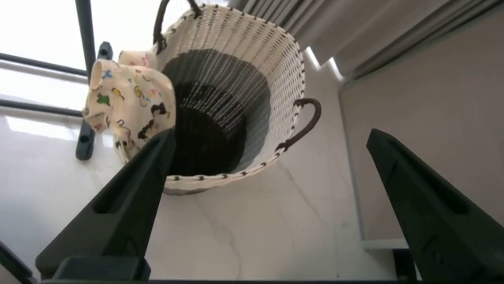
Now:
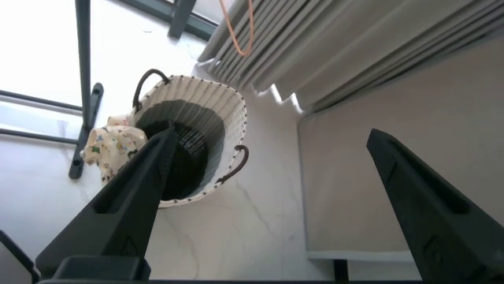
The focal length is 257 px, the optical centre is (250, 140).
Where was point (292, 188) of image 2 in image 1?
[338, 167]
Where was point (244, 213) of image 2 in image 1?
[288, 195]
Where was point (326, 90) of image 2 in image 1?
[370, 50]
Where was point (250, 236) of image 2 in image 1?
[297, 222]
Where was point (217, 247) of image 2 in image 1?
[261, 235]
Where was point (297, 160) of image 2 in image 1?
[339, 136]
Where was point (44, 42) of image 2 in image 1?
out of view
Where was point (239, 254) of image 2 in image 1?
[287, 243]
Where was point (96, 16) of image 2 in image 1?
out of view
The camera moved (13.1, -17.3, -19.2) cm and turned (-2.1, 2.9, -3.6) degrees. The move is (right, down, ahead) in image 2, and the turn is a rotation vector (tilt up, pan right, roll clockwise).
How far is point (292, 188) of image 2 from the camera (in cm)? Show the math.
In image 1: (338, 167)
Lens distortion: small
With the camera's turn undone = (338, 167) rotated by (2.1, -2.9, 3.6) degrees = (322, 162)
Disparity in x = 322 − 292 = 30 px
Pixels from centre = 322 − 250 = 72 px
Depth = (focal length × move right − pixels from centre × move ahead) ÷ disparity = (257 × 13.1 − 72 × (-19.2)) ÷ 30 = (3366.7 − (-1382.4)) ÷ 30 = 4749.1 ÷ 30 = 158.3 cm
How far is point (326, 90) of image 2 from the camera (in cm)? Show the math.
In image 1: (370, 50)
Lens distortion: small
With the camera's turn undone = (370, 50) rotated by (2.1, -2.9, 3.6) degrees = (362, 49)
Disparity in y = 49 − 90 = -41 px
Pixels from centre = 49 − 140 = -91 px
Depth = (focal length × move down − pixels from centre × move ahead) ÷ disparity = (257 × (-17.3) − (-91) × (-19.2)) ÷ (-41) = (-4446.1 − 1747.2) ÷ (-41) = -6193.3 ÷ (-41) = 151.1 cm
